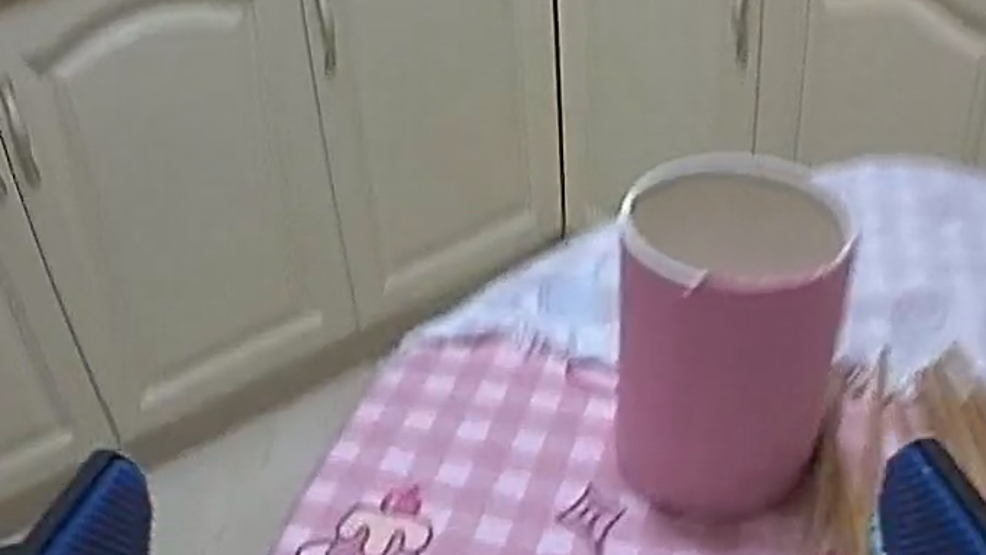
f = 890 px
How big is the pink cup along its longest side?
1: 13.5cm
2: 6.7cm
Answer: 1: 13.5cm
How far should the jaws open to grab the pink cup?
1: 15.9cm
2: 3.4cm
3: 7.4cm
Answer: 3: 7.4cm
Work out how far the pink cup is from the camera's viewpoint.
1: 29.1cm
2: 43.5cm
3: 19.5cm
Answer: 1: 29.1cm
